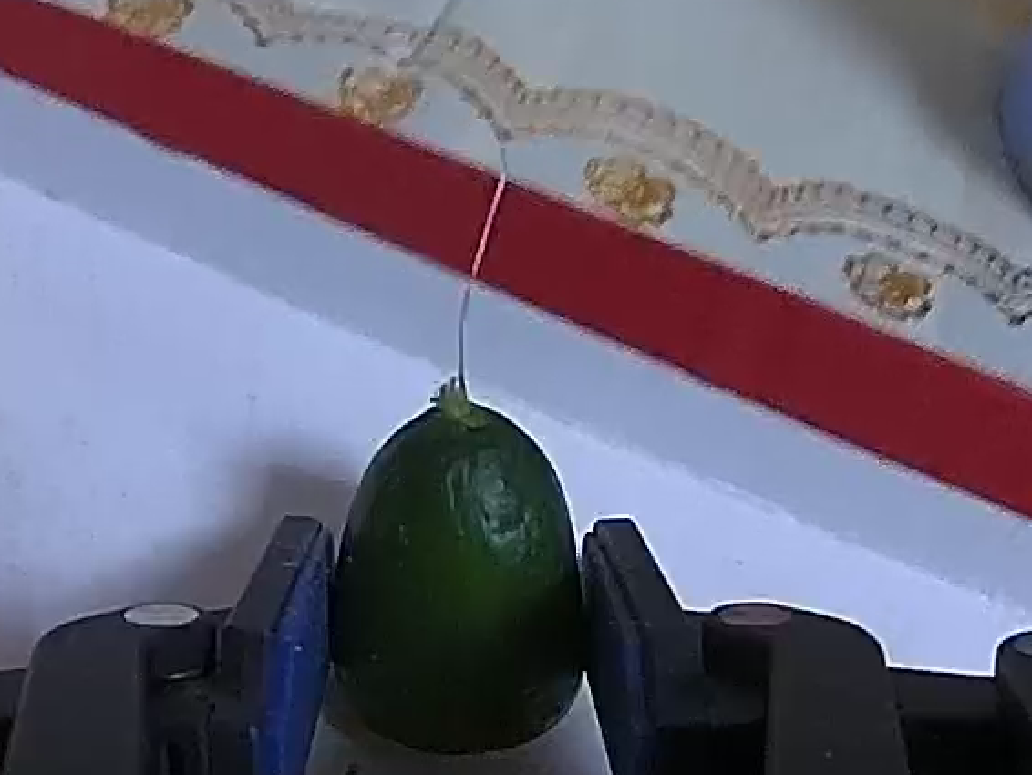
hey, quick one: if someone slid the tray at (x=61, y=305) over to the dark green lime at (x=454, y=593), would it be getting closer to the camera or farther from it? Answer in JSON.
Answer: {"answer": "closer"}
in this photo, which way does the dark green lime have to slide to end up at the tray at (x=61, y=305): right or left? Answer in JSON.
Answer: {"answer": "left"}
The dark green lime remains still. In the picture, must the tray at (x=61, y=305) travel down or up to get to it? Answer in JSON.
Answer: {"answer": "down"}
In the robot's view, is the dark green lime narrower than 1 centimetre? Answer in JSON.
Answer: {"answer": false}
